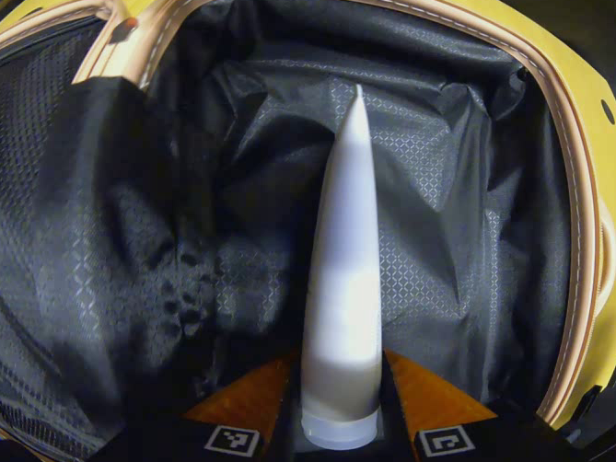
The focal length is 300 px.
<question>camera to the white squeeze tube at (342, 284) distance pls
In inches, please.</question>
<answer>4 inches.</answer>
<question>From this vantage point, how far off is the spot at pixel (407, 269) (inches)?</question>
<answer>6 inches.</answer>
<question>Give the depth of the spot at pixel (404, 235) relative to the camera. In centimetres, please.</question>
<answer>15 centimetres.</answer>
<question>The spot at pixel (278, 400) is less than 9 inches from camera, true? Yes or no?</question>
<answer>Yes.</answer>
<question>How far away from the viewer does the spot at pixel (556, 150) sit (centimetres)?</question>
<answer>13 centimetres.</answer>
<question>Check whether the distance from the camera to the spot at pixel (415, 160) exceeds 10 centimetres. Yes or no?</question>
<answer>Yes.</answer>
